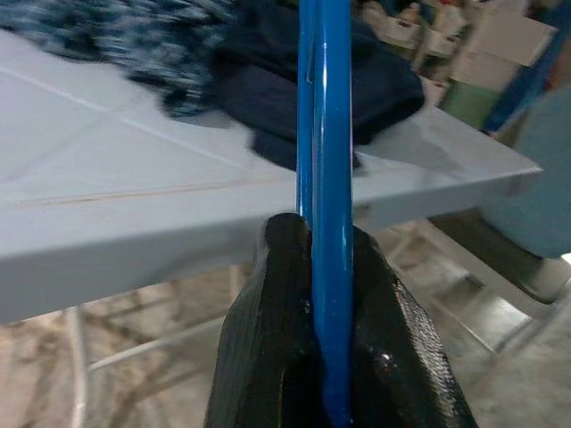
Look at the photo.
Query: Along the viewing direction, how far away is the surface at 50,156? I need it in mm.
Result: 213 mm or so.
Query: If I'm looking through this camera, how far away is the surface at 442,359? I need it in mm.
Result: I'd estimate 58 mm.
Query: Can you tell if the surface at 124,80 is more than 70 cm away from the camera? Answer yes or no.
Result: no
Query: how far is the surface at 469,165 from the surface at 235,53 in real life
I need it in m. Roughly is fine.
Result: About 0.31 m, straight-line.
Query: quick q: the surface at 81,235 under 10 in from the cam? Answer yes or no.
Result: yes
